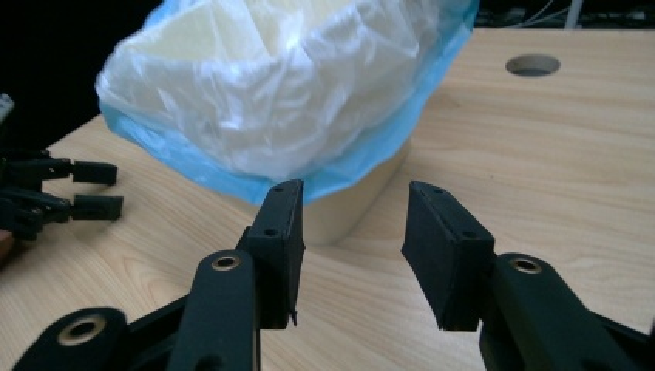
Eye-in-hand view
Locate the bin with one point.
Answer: (340, 209)
